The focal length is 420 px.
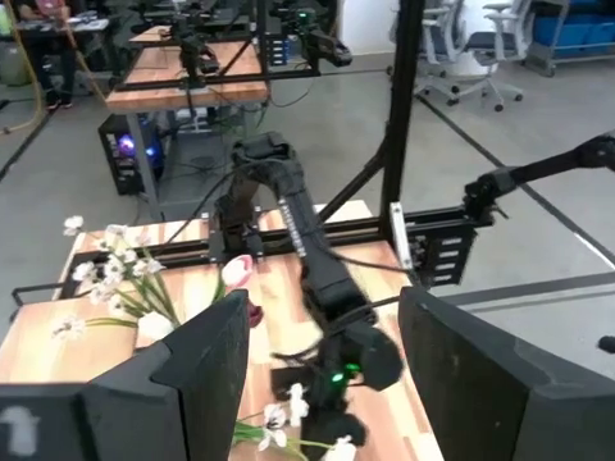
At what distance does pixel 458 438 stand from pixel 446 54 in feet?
13.97

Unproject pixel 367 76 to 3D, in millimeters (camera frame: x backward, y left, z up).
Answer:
(-4903, -692, 1807)

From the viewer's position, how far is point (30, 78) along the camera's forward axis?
4.02 m

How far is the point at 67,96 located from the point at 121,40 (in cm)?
86.3

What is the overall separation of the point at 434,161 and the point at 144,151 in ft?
6.82

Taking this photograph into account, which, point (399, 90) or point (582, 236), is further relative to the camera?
point (582, 236)

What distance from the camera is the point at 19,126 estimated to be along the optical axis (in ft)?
12.16

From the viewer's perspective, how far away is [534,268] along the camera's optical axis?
2.22 metres

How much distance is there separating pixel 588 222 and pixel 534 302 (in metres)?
0.90

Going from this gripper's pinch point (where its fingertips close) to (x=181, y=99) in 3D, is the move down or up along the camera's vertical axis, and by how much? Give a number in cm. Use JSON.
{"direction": "up", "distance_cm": 65.0}

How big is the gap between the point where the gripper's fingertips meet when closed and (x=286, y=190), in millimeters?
505

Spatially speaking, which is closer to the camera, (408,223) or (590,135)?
(408,223)

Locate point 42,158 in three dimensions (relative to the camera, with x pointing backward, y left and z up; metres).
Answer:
(-3.223, 2.124, 0.581)

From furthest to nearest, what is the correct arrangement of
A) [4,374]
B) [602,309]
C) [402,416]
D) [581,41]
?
[581,41], [602,309], [402,416], [4,374]

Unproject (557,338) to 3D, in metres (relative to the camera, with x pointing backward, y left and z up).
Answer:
(-1.840, -1.091, -0.473)

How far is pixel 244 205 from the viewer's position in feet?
2.90

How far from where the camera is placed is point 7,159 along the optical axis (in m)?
3.20

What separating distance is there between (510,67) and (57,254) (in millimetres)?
5051

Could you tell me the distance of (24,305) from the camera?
64.6 cm

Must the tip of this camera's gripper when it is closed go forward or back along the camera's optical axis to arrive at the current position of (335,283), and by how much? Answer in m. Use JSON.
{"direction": "forward", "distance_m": 0.474}

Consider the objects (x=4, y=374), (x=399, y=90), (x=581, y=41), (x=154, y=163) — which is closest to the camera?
(x=4, y=374)

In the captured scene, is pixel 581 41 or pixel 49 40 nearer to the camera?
pixel 49 40

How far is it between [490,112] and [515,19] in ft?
2.54

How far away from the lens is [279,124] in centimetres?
376.8

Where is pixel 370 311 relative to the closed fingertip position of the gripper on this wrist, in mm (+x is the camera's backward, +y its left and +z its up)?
(-472, -82, -93)

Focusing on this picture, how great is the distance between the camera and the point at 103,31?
361.6 cm

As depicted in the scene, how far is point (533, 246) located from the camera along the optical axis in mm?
2356
